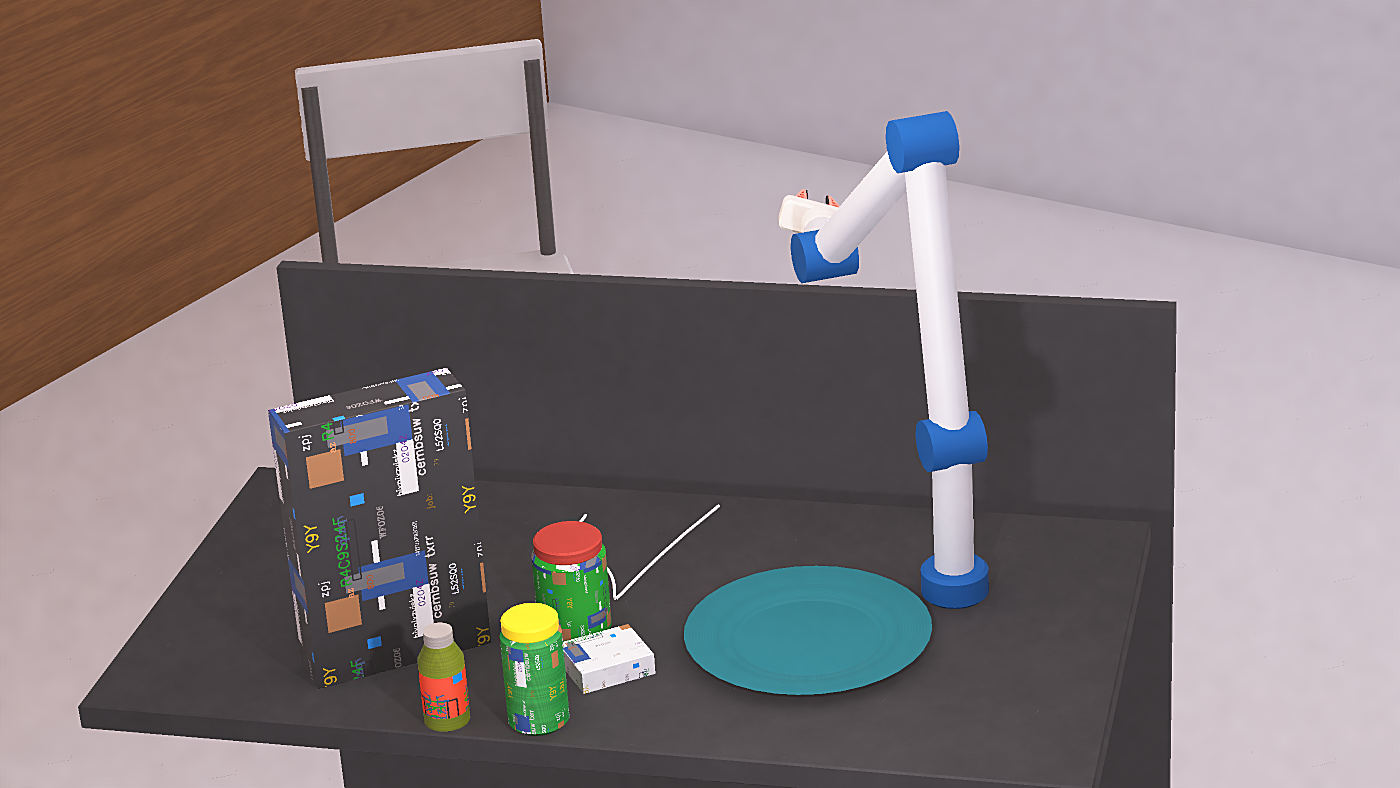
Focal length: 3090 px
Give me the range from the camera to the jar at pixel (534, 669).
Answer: Roughly 3.10 m
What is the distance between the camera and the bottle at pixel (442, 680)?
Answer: Roughly 3.14 m
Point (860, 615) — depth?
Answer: Roughly 3.31 m
